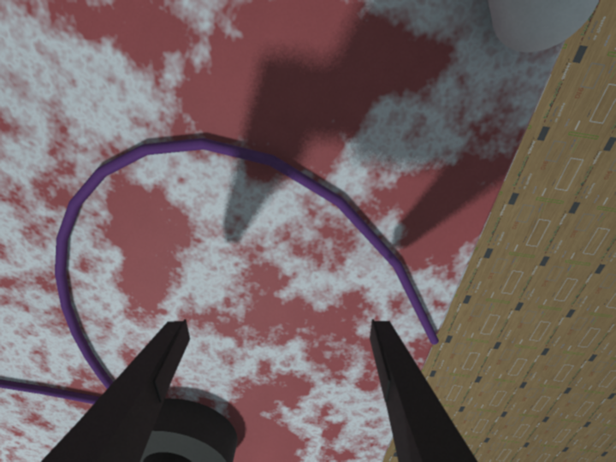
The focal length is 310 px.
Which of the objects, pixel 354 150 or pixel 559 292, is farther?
pixel 559 292

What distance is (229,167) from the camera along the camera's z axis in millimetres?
122

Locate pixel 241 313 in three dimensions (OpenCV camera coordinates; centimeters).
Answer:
(-3.3, 4.1, 15.5)

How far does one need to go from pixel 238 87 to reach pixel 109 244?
0.090 m

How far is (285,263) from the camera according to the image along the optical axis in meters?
0.141

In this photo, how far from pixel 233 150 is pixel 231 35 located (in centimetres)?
3.7

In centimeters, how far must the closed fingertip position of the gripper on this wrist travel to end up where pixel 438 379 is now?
150.4

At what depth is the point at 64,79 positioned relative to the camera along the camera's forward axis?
0.110 metres

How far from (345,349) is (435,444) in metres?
0.096

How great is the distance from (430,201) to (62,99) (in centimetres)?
14.4

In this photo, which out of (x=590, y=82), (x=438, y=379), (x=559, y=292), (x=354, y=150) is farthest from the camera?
(x=438, y=379)

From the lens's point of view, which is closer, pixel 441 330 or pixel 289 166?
pixel 289 166

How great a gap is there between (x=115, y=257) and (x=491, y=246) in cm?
117.2

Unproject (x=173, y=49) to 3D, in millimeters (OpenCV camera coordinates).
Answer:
(-45, -61, 105)

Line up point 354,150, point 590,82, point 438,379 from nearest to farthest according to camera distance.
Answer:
point 354,150, point 590,82, point 438,379

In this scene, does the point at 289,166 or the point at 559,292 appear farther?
the point at 559,292

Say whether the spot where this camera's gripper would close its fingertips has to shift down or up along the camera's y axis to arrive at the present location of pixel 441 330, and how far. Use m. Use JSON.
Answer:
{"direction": "down", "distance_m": 0.360}

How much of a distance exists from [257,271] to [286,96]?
0.076m

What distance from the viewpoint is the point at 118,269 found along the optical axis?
0.477ft

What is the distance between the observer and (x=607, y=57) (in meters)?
0.816

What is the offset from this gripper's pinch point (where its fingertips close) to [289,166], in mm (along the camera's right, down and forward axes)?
(3, -60, 5)

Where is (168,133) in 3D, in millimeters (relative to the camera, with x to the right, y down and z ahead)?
(-52, -37, 117)

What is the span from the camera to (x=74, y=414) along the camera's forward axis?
19.4 centimetres

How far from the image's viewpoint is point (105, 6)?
10.0 centimetres

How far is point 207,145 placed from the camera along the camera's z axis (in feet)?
0.377

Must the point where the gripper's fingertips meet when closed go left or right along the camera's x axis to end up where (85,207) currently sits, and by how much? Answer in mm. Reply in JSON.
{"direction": "left", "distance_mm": 83}

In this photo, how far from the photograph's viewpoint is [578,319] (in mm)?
1195
